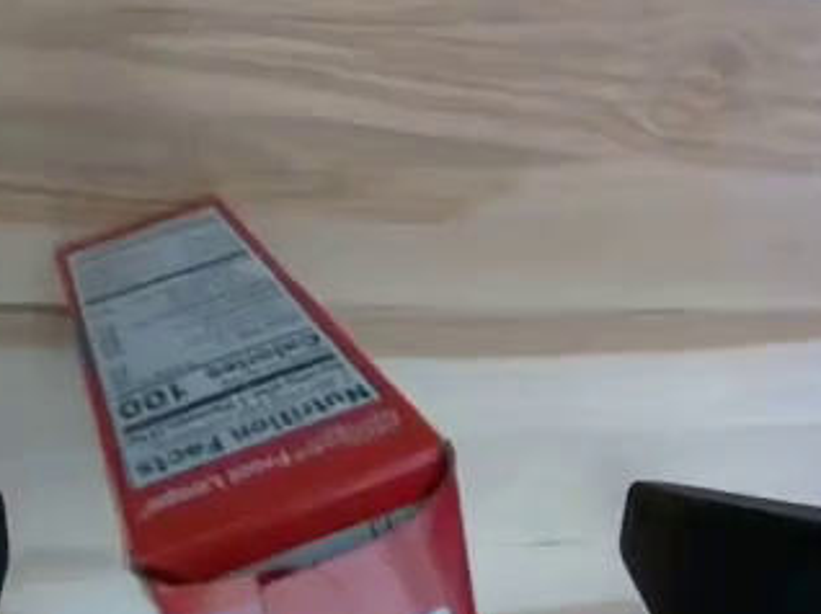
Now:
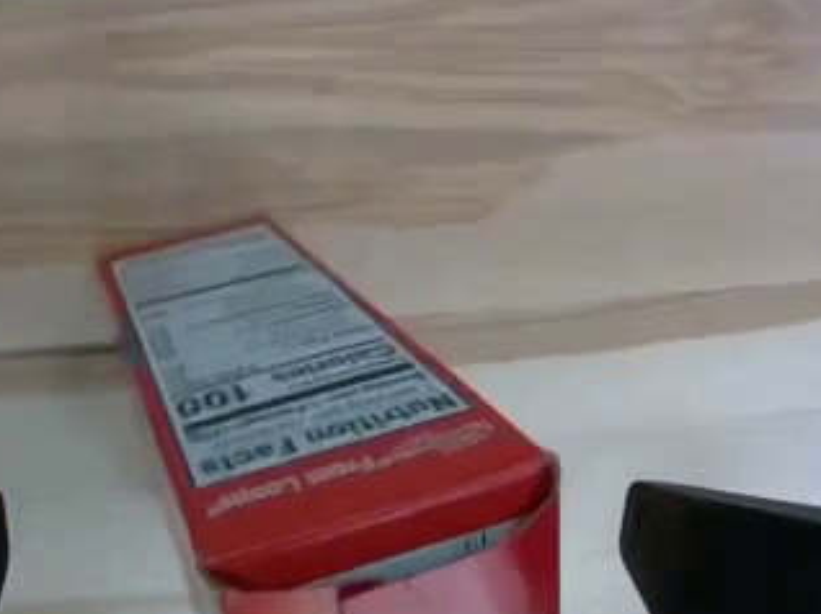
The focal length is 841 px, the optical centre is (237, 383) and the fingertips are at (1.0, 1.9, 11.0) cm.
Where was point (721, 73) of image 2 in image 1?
[682, 109]
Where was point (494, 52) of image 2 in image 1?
[476, 66]
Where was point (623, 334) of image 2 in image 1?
[562, 343]
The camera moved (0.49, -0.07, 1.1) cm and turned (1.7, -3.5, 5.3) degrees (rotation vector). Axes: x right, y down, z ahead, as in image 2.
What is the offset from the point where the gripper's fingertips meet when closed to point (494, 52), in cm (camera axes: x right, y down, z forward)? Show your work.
Same point in image 1: (476, 66)
Lens distortion: small
Without the rotation = (476, 66) rotated by (-1.7, 3.5, -5.3) degrees = (500, 66)
Parallax in y = 66 - 52 = 14 px
Pixels from centre = 66 - 383 = -317 px
Depth = (focal length * move down - pixels from centre * move ahead) / parallax = (841 * (-0.07) - (-317) * 1.1) / 14 = (-58.87 - (-348.7)) / 14 = 289.83 / 14 = 20.7 cm
Right of the camera = (x - centre x) * depth / focal length = (494 - 237) * 20.7 / 841 = 6.3 cm
Down from the camera = (y - centre y) * depth / focal length = (52 - 383) * 20.7 / 841 = -8.1 cm
Offset = (right, down, depth) - fingertips = (6.3, -8.1, 20.7) - (1.0, 1.9, 11.0) = (5.3, -10.0, 9.7) cm
Would closing now pinch that exact spot? no
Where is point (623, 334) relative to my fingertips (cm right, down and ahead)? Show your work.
Same point in image 1: (562, 343)
Lens distortion: small
Without the rotation = (562, 343) rotated by (-1.7, 3.5, -5.3) degrees = (618, 334)
Parallax in x = 618 - 623 = -5 px, too small to triangulate
Estimated depth ≈ 25.8 cm
Right of the camera = (x - centre x) * depth / focal length = (623 - 237) * 25.8 / 841 = 11.8 cm
Down from the camera = (y - centre y) * depth / focal length = (334 - 383) * 25.8 / 841 = -1.5 cm
Offset = (right, down, depth) - fingertips = (11.8, -1.5, 25.8) - (1.0, 1.9, 11.0) = (10.8, -3.4, 14.8) cm
Would closing now pinch that exact spot? no
